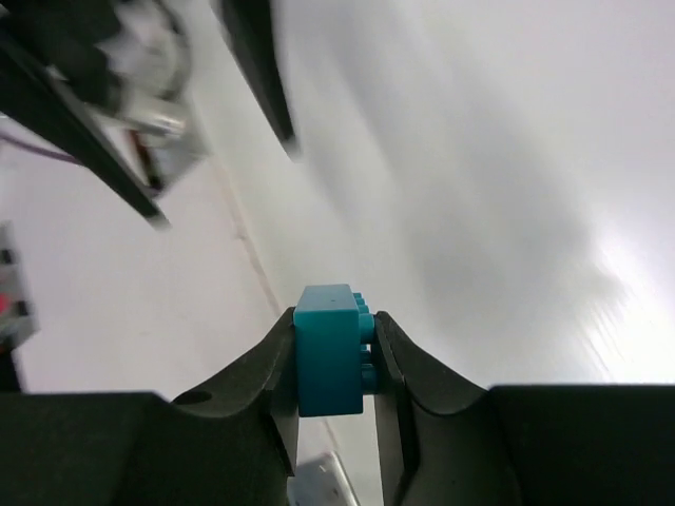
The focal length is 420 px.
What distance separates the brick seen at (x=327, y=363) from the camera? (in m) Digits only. 0.120
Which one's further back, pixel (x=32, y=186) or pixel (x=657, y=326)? pixel (x=32, y=186)
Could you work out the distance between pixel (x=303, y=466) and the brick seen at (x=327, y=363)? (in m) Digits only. 0.425
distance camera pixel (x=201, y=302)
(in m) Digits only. 0.562
